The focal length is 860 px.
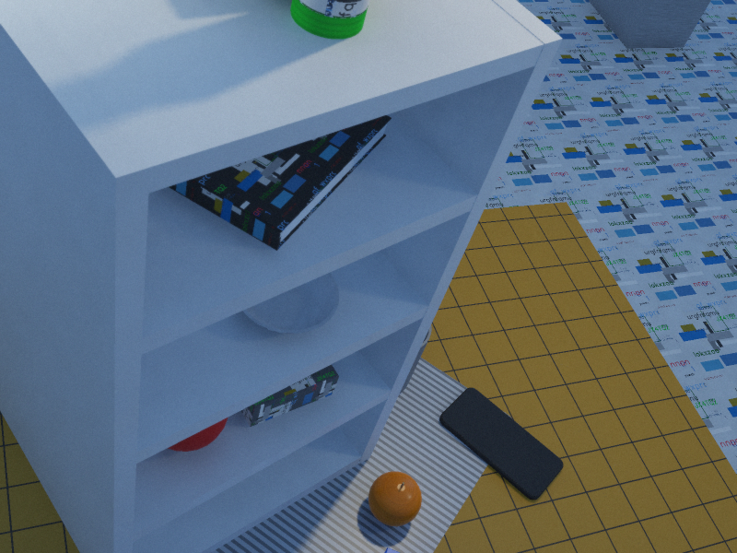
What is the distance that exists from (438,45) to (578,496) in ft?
2.244

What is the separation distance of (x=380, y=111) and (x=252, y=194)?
0.426ft

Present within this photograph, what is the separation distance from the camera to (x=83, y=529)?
0.810m

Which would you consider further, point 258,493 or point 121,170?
point 258,493

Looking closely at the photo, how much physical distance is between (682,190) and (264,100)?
2570mm

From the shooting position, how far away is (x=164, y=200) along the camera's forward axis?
0.602 metres

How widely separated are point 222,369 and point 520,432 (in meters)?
0.509

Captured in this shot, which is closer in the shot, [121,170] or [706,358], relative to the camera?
[121,170]

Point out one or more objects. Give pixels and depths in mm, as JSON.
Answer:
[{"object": "phone", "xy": [501, 442], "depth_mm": 1062}]

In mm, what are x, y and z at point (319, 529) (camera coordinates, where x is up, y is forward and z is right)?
(-278, 945, -54)

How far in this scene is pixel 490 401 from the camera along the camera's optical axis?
1.100 m

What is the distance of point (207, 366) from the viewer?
0.691 m

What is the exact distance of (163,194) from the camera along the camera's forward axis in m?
0.606

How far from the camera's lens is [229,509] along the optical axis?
0.918 meters

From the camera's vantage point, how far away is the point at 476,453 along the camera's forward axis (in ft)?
3.447

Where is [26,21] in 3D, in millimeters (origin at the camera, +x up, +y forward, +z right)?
(139, 469, -187)

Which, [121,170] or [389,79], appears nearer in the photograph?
[121,170]

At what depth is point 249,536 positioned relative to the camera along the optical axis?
0.922 meters
